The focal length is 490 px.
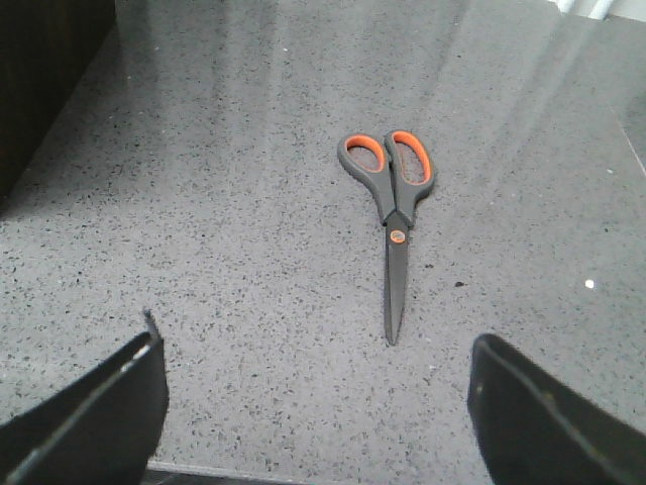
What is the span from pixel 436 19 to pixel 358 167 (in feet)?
0.995

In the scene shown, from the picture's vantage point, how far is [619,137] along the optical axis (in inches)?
19.44

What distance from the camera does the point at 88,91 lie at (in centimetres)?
39.7

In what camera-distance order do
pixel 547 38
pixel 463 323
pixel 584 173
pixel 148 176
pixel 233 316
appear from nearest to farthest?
pixel 233 316 → pixel 463 323 → pixel 148 176 → pixel 584 173 → pixel 547 38

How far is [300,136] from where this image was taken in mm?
411

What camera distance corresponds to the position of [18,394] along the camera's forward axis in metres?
0.248

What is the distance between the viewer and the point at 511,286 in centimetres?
34.9

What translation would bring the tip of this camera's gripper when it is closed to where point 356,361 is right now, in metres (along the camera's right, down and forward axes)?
(0.017, 0.044, 0.174)

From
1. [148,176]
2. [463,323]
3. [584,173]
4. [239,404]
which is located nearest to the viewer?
[239,404]

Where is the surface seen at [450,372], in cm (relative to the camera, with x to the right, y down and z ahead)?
(7.4, 8.4, 29.8)

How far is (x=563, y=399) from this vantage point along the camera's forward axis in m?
0.085

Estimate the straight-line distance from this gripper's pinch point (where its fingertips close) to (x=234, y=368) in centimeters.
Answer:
17.2

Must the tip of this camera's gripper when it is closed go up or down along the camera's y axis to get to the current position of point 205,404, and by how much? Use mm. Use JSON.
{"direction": "down", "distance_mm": 59}

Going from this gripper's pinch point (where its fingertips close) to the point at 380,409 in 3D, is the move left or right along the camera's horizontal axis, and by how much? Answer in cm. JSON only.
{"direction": "right", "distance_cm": 2.9}

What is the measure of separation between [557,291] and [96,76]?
396 mm

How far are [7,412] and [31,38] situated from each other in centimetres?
22.7

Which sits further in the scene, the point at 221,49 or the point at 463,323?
the point at 221,49

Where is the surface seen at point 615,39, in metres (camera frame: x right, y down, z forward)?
(0.370, -0.246, 0.640)

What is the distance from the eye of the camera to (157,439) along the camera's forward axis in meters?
0.100

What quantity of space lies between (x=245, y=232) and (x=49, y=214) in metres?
0.123

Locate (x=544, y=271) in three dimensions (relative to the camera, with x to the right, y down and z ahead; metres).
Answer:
(0.159, 0.029, 0.363)

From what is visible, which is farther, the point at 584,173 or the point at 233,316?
the point at 584,173

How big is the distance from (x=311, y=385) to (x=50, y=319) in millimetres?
148

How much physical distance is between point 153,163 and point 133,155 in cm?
1.6

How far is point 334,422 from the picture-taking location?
10.49 inches

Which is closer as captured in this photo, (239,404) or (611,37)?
(239,404)

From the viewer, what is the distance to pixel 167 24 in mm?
479
